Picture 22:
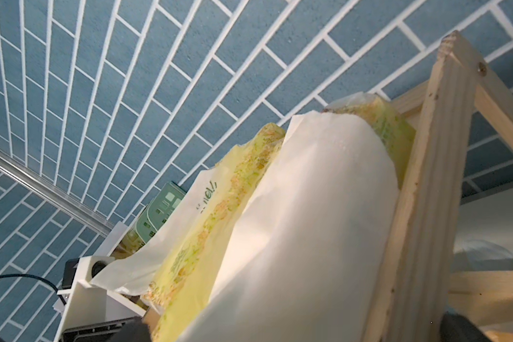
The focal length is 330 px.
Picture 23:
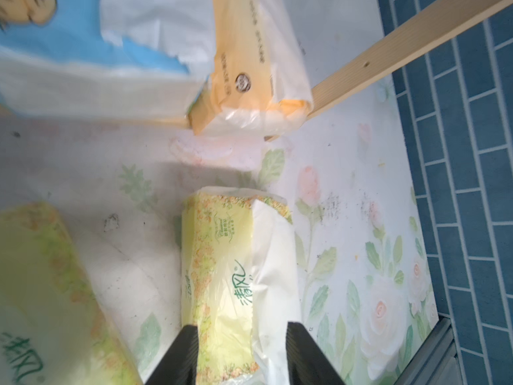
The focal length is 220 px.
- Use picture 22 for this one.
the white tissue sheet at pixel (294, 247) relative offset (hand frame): 2 millimeters to the right, 17 millimeters up, 14 millimeters forward
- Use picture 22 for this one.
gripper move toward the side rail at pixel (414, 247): 39 millimeters to the right, 16 millimeters up, 16 millimeters forward
